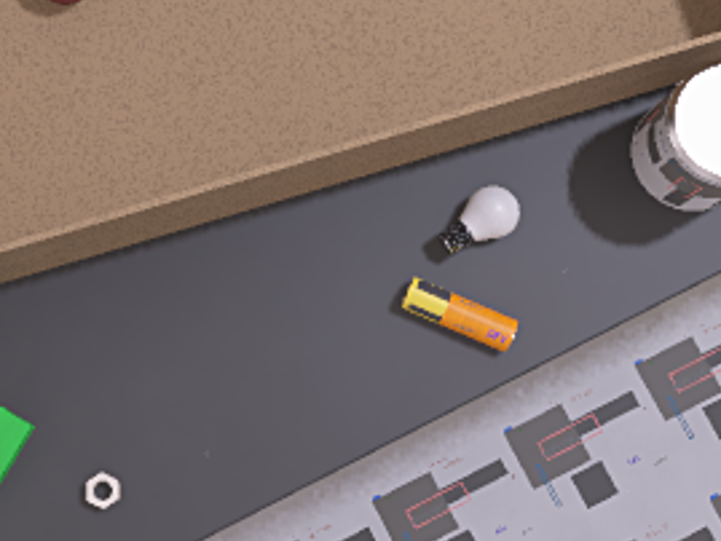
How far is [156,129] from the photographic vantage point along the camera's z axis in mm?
1114

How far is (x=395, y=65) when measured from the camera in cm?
112.7

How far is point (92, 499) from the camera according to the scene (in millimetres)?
1079

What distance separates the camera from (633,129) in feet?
3.717
